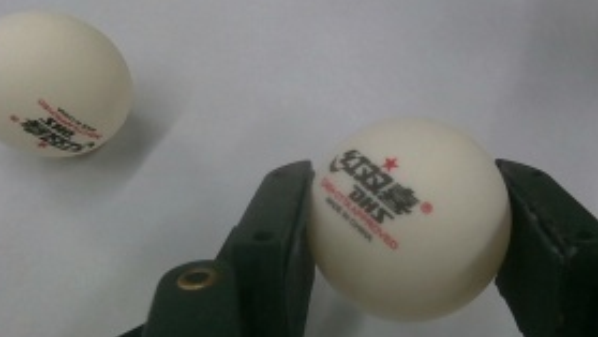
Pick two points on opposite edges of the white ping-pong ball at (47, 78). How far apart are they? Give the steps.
Actual span ~ 3.7 cm
Opposite edges: (47, 13), (47, 155)
Span in pixels = 155 - 13 = 142 px
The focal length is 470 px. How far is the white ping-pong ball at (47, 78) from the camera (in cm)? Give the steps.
Depth = focal length * actual span / span in pixels = 470 * 3.7 / 142 = 12.2 cm
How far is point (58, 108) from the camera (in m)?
0.12
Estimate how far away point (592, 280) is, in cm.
6.2
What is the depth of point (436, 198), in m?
0.07
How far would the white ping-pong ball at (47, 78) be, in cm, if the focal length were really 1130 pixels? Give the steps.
Depth = focal length * actual span / span in pixels = 1130 * 3.7 / 142 = 29.4 cm
